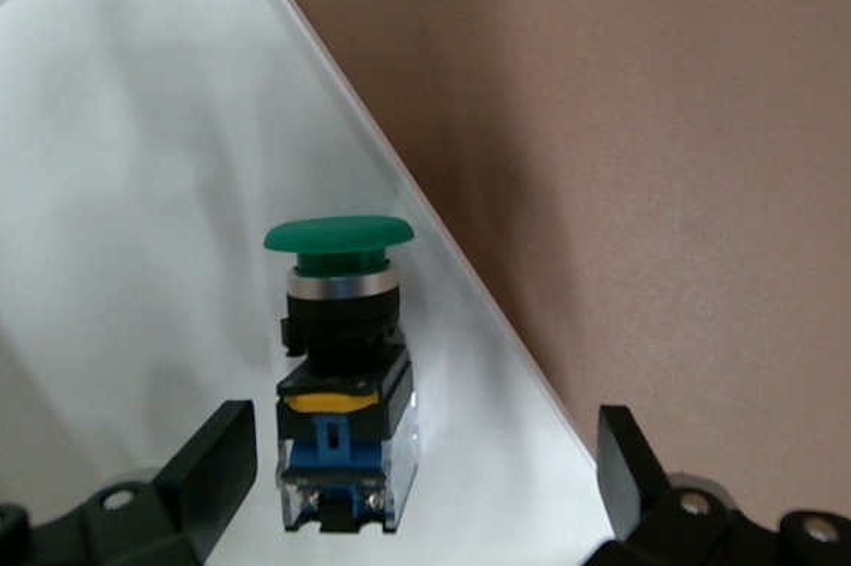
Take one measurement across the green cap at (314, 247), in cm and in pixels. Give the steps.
True span ≈ 3.3 cm
Edge pixels: (270, 249), (396, 244)
Span in pixels = √((396 - 270)² + (249 - 244)²) = 126 px
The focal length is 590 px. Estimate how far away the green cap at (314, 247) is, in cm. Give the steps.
Depth = focal length × true span / span in pixels = 590 × 3.3 / 126 = 15.5 cm
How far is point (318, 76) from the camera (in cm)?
19.4
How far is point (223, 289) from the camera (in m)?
0.196
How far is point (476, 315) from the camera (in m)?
0.186
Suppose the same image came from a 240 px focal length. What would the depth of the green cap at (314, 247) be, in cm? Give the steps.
Depth = focal length × true span / span in pixels = 240 × 3.3 / 126 = 6.3 cm
